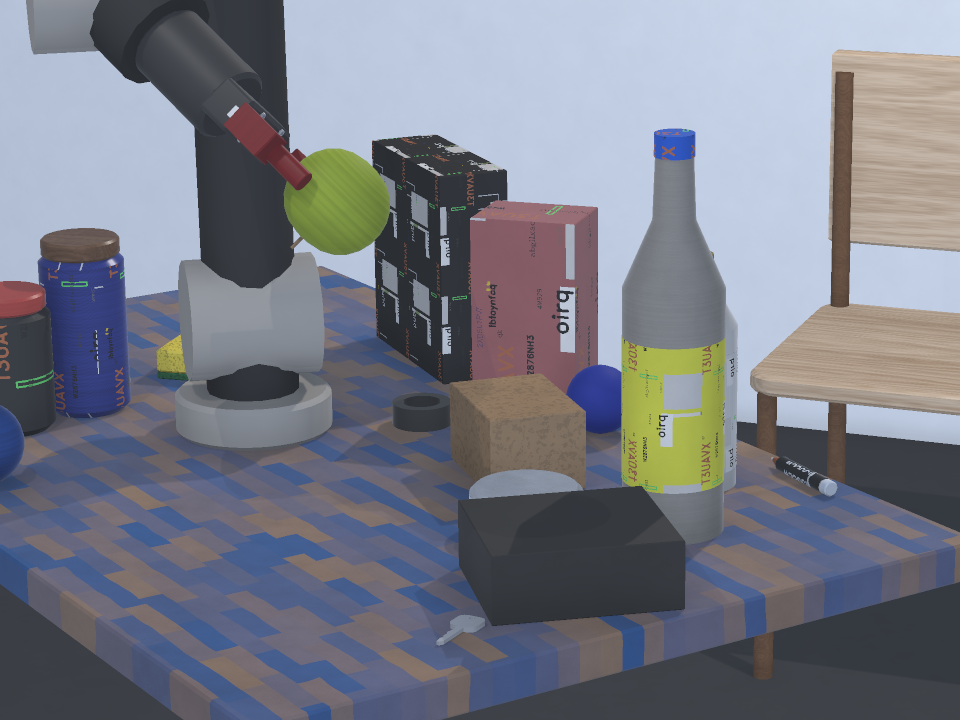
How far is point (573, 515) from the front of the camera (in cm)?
201.9

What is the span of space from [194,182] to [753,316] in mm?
1159

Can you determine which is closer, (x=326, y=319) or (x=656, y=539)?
(x=656, y=539)

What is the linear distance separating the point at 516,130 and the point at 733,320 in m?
3.17

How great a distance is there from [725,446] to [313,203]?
477 mm

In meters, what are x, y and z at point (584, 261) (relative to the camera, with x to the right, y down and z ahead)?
(0.087, -0.082, 2.392)

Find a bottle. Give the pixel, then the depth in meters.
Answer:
(675,354), 2.064 meters

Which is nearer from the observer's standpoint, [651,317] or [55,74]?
[651,317]

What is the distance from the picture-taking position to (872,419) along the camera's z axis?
522.3 cm

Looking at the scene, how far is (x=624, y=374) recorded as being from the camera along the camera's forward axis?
2097mm

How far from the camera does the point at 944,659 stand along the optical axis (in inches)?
165.65

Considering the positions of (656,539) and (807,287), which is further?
(807,287)

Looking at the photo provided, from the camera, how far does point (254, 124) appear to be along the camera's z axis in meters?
1.88

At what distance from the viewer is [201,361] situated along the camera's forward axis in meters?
2.32

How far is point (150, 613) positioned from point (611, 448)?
1.598ft

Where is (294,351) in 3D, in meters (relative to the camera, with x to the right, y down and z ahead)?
(-0.151, -0.007, 2.333)

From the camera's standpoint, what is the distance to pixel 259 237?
231.3 cm

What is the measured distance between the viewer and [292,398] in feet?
7.72
